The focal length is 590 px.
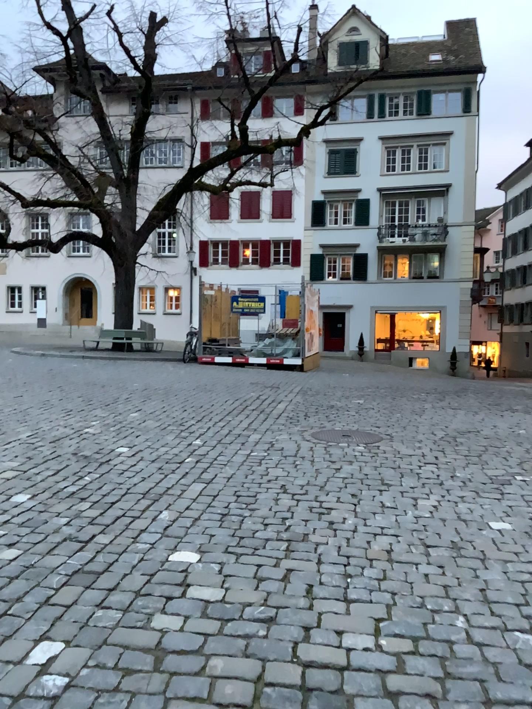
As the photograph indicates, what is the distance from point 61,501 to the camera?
4.05m

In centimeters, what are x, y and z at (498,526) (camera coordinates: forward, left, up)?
(381, -151, -116)

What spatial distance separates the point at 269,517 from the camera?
12.7 feet

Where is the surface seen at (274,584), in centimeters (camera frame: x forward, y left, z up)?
(292, -5, -118)

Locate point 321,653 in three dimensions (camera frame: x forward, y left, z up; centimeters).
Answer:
(235, -23, -123)

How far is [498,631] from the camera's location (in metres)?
2.56

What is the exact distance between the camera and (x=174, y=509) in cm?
399

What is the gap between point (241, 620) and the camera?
2.57 metres

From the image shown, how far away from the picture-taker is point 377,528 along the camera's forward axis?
3.72 metres

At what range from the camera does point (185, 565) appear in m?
3.12

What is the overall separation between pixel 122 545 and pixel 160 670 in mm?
1226

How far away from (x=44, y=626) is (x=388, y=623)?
1.49 meters

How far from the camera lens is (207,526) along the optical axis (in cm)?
370

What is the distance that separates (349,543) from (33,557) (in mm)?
1774

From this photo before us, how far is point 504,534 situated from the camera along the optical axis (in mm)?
3688
